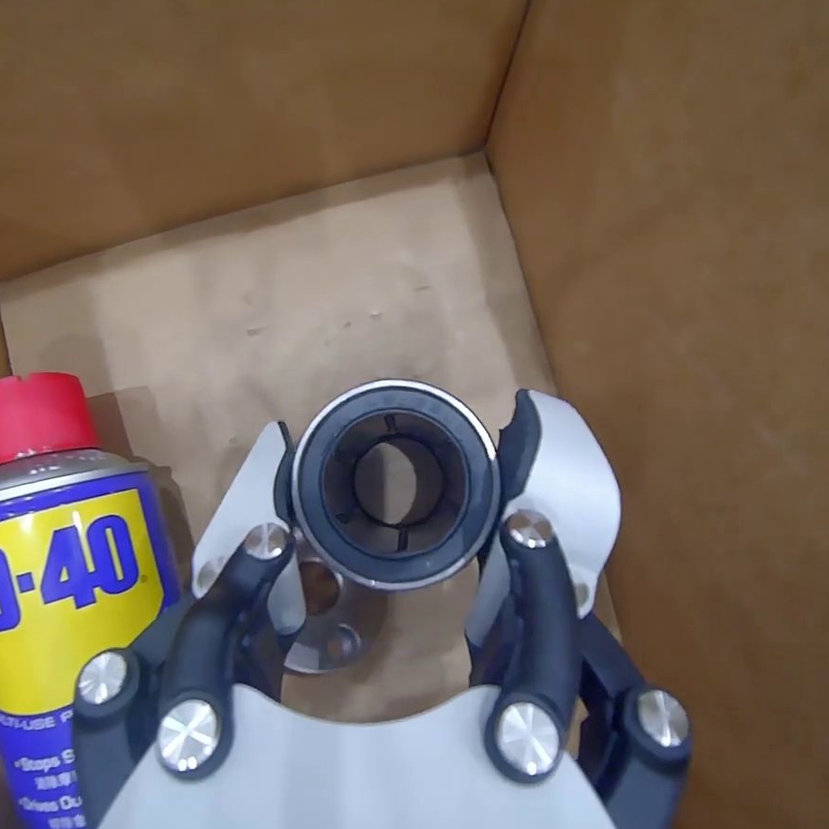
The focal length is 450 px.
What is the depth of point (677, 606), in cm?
13.0
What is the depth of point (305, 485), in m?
0.106
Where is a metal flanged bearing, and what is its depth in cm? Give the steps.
Location: (396, 553)
Opposite edges: (333, 401), (459, 568)
Size in the image = sqrt((459 - 333)^2 + (568 - 401)^2) = 209 px
Real size: about 4.9 cm
Distance from the camera = focal length * real size / size in the image = 450 * 4.9 / 209 = 10.6 cm
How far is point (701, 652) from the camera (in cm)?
12.2
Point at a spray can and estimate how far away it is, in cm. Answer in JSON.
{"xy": [46, 550], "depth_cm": 12.2}
